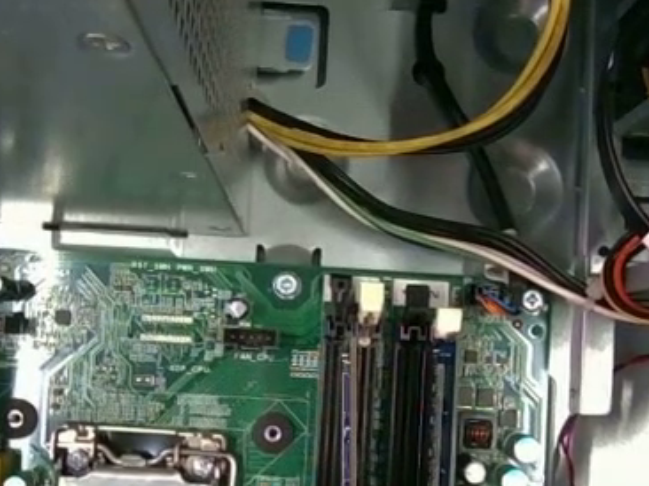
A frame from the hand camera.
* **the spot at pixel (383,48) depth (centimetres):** 23.1
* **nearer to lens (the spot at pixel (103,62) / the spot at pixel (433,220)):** spot at pixel (103,62)
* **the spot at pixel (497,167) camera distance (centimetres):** 22.6
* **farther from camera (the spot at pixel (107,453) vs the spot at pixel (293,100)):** spot at pixel (293,100)
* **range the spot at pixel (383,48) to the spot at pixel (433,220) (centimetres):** 6.0
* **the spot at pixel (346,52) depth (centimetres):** 23.0
